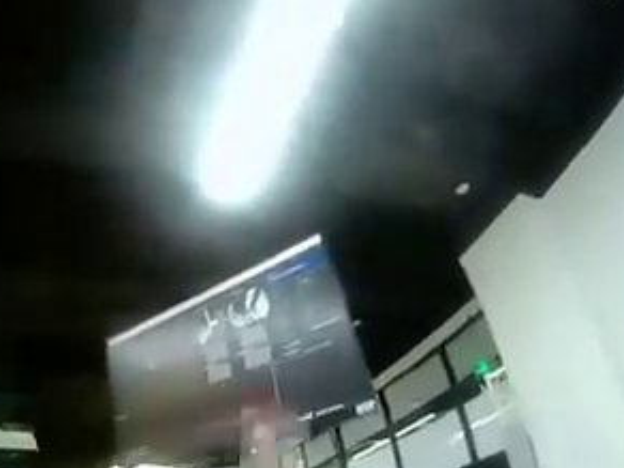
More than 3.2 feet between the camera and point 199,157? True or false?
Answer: true
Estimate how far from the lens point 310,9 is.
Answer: 5.1 feet
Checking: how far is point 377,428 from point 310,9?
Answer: 14.8 feet
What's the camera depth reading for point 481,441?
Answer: 11.7 feet
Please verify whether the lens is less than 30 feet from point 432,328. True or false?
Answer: true
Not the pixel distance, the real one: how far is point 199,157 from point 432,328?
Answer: 9.5 feet
